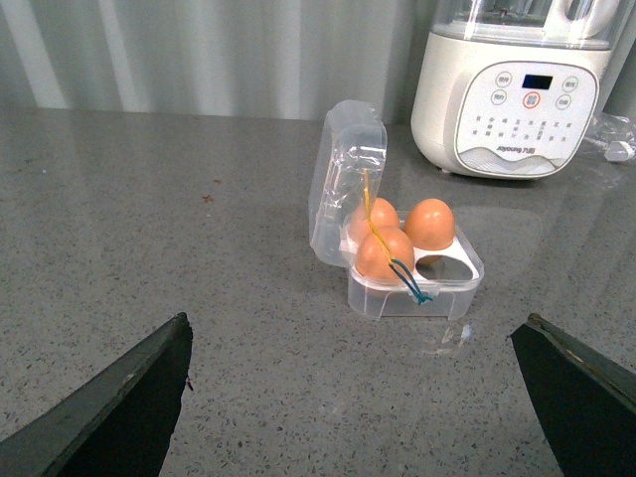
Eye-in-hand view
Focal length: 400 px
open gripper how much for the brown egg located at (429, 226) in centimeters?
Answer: 3.8 cm
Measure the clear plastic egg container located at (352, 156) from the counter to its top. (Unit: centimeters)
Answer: 14.0 cm
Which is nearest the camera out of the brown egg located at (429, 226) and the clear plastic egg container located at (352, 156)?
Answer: The clear plastic egg container
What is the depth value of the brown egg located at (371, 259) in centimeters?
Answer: 27.3 cm
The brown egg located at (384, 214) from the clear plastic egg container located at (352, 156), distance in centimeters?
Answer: 9.1 cm
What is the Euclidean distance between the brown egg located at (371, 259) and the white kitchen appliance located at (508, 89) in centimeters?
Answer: 30.1 cm
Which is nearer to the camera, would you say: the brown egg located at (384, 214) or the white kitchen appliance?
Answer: The brown egg
